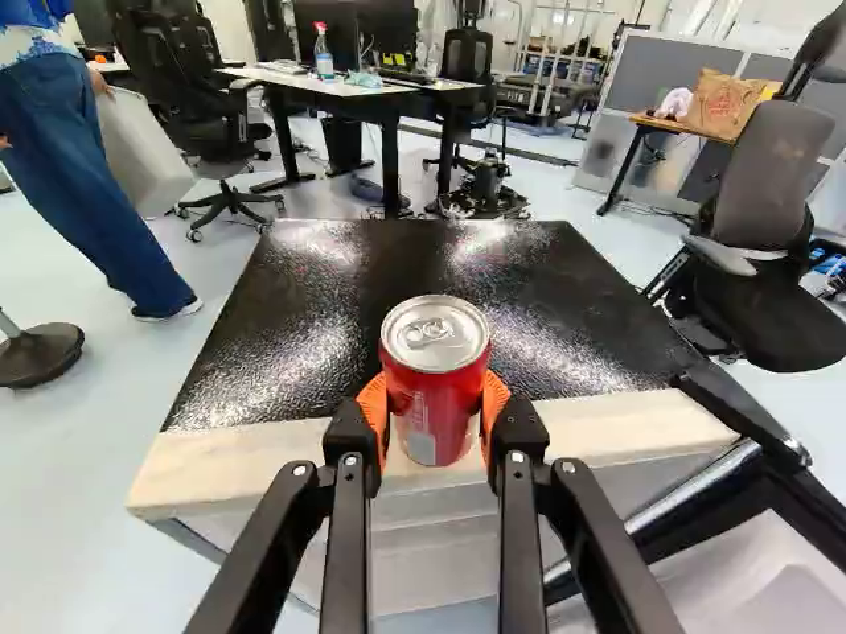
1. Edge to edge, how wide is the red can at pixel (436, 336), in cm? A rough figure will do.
5 centimeters.
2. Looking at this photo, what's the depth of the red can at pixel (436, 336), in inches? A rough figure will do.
6 inches.
